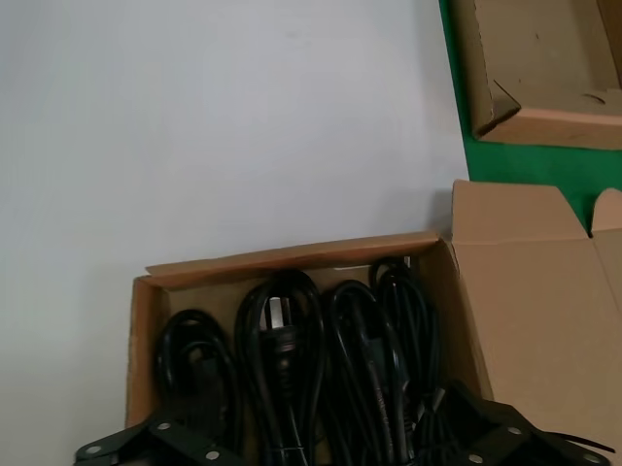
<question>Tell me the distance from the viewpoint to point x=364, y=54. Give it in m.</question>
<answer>0.338m</answer>
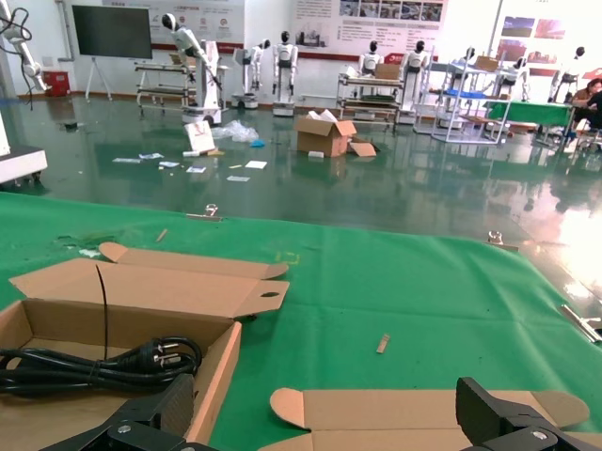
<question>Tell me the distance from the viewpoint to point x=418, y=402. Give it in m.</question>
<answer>0.367m</answer>
